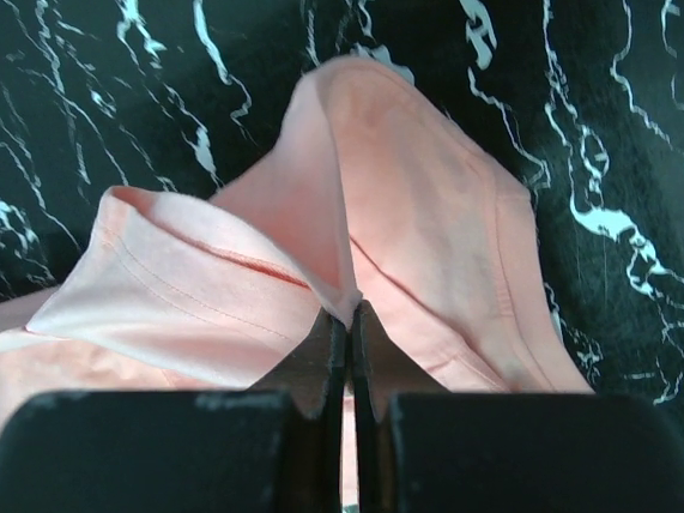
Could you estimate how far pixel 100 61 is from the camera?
0.990 ft

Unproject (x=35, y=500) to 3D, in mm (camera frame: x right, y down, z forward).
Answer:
(-20, 16, 31)

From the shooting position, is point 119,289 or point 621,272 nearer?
point 119,289

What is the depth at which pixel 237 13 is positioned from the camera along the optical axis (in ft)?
0.876

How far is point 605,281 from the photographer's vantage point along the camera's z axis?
25.3 centimetres

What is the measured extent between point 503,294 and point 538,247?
3.3cm

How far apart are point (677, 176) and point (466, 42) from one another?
12.6cm

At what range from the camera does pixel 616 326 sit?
25.9 cm

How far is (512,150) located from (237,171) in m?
0.164

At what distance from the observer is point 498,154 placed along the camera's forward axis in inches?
9.79

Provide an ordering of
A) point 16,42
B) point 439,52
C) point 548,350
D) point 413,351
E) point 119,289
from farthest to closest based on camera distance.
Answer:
1. point 16,42
2. point 413,351
3. point 548,350
4. point 439,52
5. point 119,289

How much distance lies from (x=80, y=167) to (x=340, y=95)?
0.205 metres

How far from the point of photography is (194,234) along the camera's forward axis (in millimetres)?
177

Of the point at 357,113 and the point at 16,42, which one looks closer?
the point at 357,113

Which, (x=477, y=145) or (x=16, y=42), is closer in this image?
(x=477, y=145)

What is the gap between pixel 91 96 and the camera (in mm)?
311

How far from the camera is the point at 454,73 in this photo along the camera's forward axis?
243 mm

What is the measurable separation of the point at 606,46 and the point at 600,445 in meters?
0.246

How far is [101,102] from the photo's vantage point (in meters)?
0.311

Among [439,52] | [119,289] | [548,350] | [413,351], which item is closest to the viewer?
[119,289]

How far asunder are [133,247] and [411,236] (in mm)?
149

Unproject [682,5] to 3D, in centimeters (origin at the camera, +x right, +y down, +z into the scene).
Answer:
(15.6, -11.5, 20.6)

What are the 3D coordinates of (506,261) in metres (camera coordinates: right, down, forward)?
(0.091, 0.003, 0.257)
